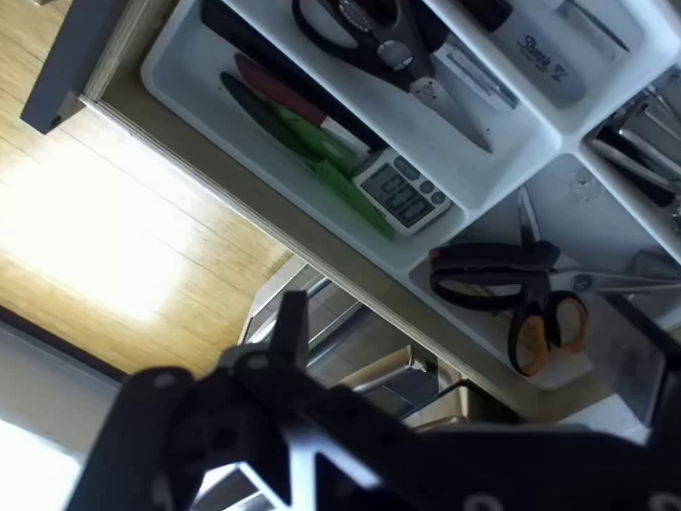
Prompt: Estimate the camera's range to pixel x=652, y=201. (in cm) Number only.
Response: 43.8

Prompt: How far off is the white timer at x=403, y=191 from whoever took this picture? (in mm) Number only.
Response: 464

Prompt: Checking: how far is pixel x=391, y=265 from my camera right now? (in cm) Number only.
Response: 48.1

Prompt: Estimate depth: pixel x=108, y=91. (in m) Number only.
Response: 0.377

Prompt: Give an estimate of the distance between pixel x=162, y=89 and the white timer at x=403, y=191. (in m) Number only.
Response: 0.214

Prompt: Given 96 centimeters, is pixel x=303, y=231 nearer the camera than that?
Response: Yes

